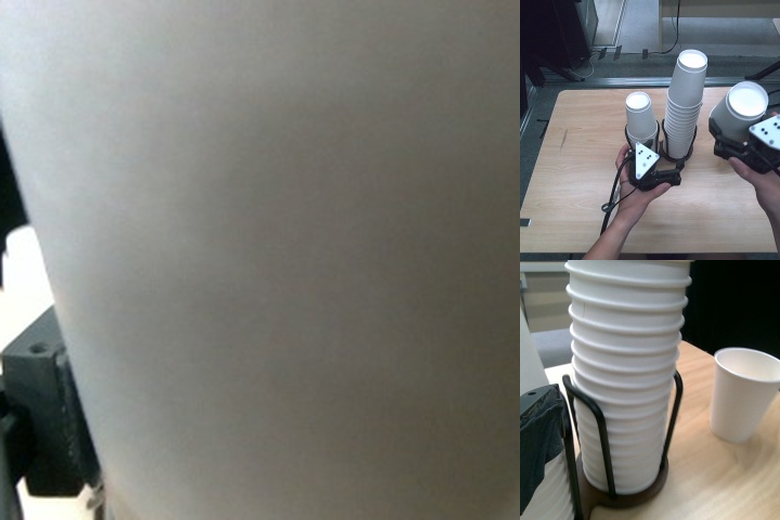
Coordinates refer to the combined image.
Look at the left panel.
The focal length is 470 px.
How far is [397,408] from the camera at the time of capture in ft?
0.163

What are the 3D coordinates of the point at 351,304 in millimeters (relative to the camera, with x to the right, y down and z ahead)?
(9, 4, 46)

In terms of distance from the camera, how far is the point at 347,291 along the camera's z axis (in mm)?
46

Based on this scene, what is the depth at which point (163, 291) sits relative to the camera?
2.03 inches

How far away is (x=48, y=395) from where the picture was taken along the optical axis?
72mm

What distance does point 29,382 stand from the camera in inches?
2.79

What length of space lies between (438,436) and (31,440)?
0.198ft

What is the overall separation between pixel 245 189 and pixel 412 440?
0.033m

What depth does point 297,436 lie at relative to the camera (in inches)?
2.10

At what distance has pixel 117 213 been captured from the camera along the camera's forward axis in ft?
0.161

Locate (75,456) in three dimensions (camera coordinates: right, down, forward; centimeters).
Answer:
(-2.9, 3.1, 7.6)

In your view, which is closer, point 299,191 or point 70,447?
point 299,191

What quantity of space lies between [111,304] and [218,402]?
17 mm

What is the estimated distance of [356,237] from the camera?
4.4 centimetres

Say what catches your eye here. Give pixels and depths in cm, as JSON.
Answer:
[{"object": "single white paper cup", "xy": [351, 247], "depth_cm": 4.4}]

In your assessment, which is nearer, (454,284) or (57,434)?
(454,284)
